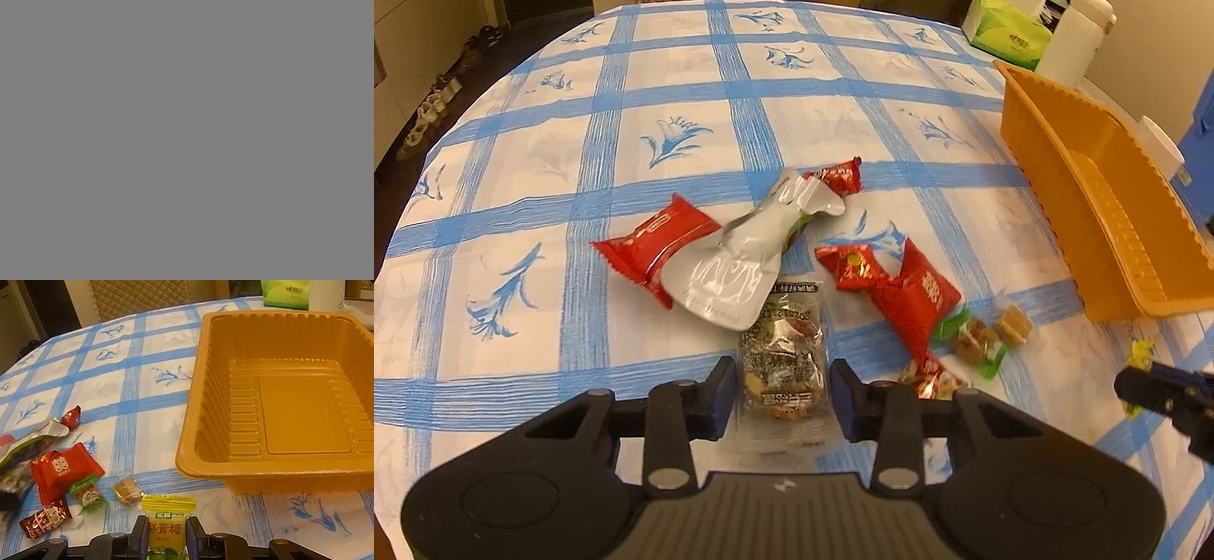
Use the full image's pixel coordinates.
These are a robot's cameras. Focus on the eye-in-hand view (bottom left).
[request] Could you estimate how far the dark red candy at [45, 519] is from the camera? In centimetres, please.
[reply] 22.9 centimetres.
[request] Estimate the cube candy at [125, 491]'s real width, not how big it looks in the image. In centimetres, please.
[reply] 2.1 centimetres.
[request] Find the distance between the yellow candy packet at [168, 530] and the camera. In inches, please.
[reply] 5.4 inches.
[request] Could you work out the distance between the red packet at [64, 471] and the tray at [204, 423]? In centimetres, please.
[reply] 13.8 centimetres.
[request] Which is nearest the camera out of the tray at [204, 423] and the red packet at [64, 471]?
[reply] The tray.
